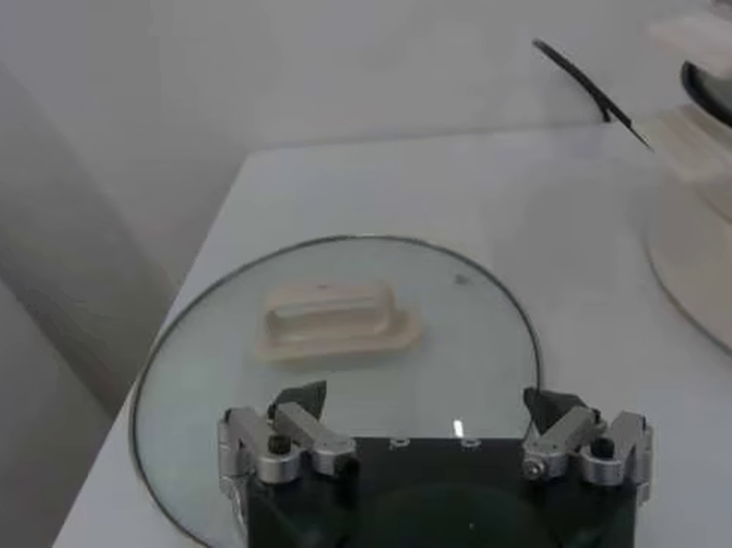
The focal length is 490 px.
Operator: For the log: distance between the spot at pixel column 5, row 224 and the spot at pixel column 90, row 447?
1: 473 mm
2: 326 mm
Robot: 2
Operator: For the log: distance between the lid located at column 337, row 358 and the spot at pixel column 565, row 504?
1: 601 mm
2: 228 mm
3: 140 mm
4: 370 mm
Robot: 2
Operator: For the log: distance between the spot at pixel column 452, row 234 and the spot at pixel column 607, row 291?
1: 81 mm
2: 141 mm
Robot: 2
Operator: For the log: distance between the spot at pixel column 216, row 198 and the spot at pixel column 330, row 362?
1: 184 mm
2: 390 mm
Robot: 2
